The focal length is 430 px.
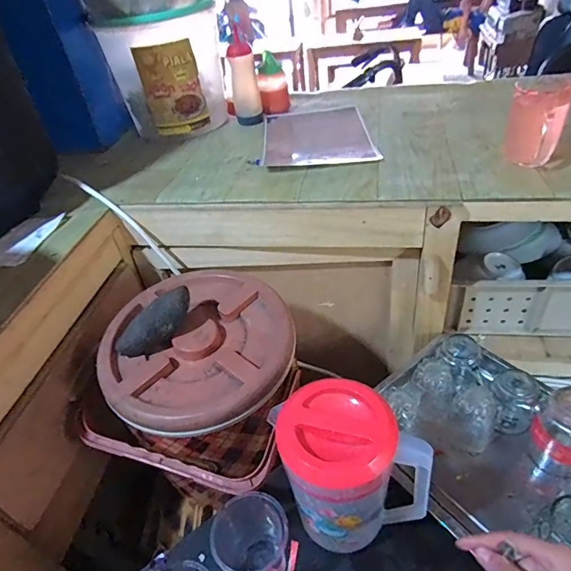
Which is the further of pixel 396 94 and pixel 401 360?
pixel 396 94

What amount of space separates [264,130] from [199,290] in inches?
16.73

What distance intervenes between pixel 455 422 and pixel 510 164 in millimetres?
418

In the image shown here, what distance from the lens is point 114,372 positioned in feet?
1.892

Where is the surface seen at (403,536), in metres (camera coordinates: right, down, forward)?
(0.152, 0.325, 0.545)

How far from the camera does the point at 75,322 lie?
64.7 cm

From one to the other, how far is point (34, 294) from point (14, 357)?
0.293 ft

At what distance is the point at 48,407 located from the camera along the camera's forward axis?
0.583m

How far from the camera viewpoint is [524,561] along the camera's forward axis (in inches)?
14.21

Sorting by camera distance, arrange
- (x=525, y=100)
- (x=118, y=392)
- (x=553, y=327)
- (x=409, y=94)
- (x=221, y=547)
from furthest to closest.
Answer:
(x=409, y=94)
(x=553, y=327)
(x=525, y=100)
(x=118, y=392)
(x=221, y=547)

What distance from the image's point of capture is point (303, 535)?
0.575 meters

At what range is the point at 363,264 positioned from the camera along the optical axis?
2.458 feet

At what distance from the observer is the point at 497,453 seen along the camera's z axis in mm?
626

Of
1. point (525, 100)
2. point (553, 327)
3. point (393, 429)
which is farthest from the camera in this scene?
point (553, 327)

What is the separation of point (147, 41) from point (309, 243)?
54.1cm

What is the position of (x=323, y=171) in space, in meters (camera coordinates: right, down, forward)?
(0.065, -0.192, 0.730)

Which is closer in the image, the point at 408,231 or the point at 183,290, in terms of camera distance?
the point at 183,290

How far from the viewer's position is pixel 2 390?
1.714ft

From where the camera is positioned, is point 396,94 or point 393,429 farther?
point 396,94

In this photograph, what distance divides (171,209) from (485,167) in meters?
0.517

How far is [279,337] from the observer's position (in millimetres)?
594

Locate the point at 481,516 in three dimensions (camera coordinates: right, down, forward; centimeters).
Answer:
(26.8, 31.6, 57.5)

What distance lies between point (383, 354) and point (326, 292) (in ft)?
0.618
